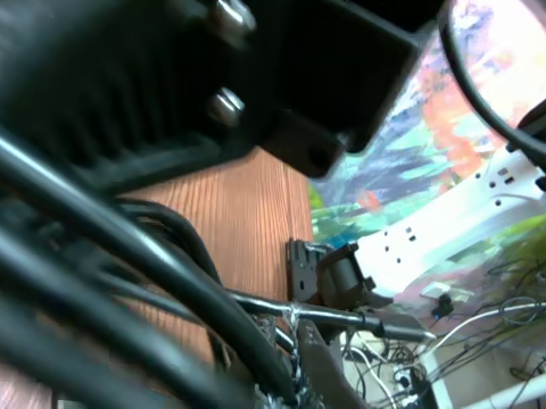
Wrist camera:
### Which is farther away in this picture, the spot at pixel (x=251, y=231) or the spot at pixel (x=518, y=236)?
the spot at pixel (x=518, y=236)

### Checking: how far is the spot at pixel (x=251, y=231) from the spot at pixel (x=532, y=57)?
2.5ft

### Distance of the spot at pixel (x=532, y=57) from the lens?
2.6ft

